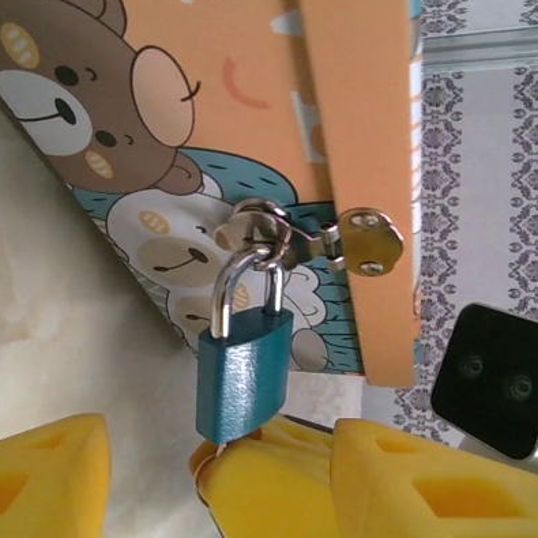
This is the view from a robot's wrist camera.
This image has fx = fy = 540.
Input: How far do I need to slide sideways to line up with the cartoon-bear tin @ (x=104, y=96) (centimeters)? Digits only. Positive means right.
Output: -2.1
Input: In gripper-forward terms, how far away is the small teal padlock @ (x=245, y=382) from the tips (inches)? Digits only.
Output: 0.8
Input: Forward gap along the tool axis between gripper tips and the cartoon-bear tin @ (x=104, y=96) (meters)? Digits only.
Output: 0.030
